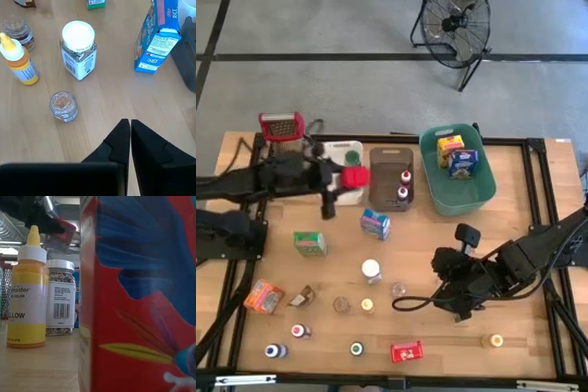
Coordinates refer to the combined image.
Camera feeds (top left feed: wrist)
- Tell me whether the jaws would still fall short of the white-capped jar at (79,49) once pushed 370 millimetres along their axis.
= No.
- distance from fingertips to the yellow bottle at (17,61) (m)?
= 0.212
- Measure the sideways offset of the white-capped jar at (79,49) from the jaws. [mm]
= left: 60
